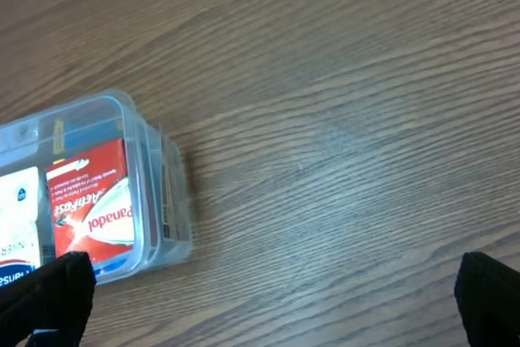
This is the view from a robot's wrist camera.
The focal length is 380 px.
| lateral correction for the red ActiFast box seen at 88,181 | left |
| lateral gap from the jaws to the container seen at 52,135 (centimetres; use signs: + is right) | -18.8 |
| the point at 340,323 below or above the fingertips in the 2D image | below |
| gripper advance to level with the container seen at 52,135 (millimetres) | 222 |
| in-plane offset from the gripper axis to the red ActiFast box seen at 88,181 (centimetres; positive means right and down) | -14.3, 8.7 |
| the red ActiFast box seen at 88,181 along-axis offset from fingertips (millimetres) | 183 |
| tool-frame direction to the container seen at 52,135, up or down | down |
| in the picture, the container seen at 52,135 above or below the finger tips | above |
